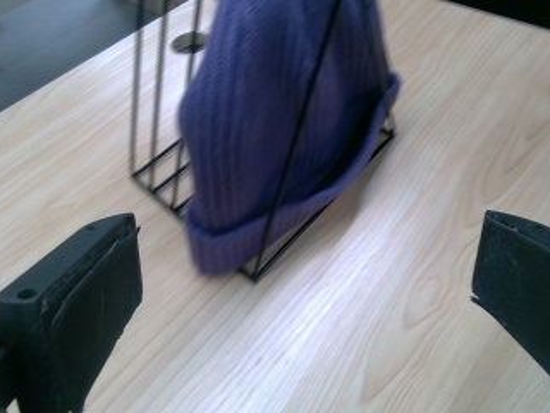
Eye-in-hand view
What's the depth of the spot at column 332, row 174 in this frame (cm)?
about 29.4 cm
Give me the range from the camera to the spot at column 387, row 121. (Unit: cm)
about 36.2 cm
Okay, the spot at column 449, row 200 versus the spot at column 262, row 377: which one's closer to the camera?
the spot at column 262, row 377
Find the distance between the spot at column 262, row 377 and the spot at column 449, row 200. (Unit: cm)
about 20.2 cm
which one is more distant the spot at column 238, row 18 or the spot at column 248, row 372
the spot at column 248, row 372
